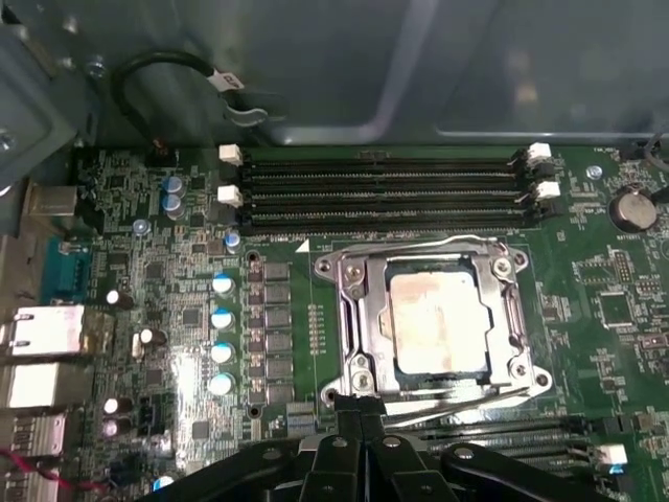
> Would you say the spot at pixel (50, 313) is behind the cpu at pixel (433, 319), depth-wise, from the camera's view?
No
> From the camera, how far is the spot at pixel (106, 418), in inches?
6.2 in
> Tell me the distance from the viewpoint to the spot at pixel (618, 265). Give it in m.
0.206 m
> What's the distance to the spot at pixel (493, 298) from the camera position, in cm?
18.7 cm
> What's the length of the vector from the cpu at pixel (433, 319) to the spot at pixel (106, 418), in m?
0.137 m
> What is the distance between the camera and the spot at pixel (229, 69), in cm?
16.2 cm
